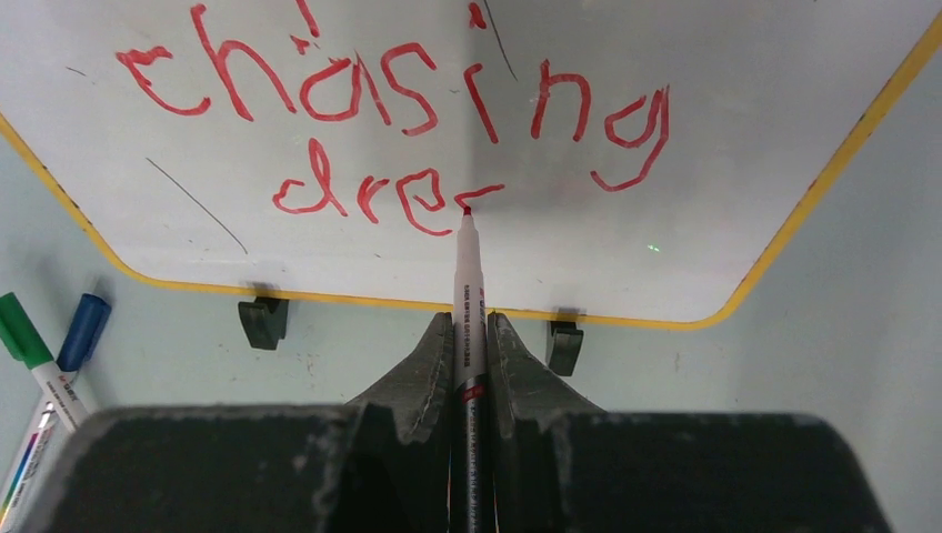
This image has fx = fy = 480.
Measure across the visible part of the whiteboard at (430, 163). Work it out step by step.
Actual size ≈ 30.1 cm
Edge pixels: (31, 163), (844, 163)
Size in pixels = 844 - 31 = 813 px
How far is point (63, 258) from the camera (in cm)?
26.4
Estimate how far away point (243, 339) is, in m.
0.260
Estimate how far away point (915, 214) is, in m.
0.252
